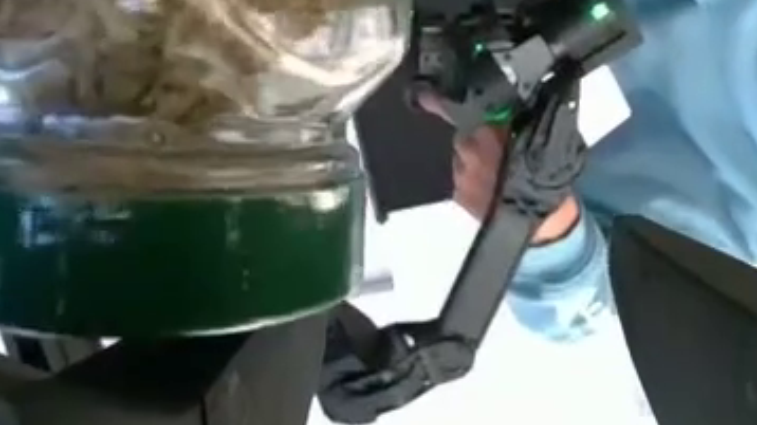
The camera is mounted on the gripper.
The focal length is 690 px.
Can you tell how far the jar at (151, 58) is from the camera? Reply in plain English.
Approximately 7.2 cm.
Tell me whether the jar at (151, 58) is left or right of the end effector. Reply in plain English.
Going by the photo, left.
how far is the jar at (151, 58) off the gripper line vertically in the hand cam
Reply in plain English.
Approximately 3.7 cm up.
